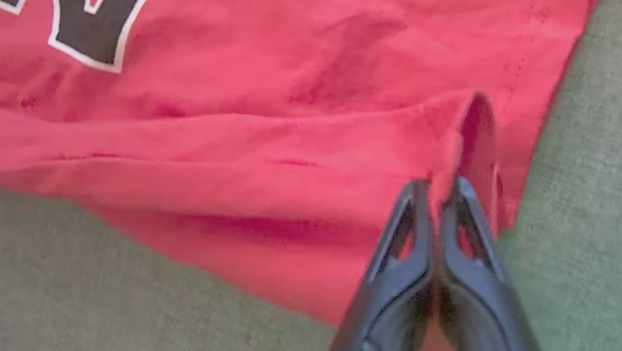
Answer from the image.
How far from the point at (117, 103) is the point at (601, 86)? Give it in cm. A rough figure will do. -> 16
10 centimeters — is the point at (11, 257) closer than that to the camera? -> nope
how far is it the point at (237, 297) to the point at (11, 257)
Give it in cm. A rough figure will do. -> 10
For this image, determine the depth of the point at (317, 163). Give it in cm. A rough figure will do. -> 15
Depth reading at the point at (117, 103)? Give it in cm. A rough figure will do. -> 20
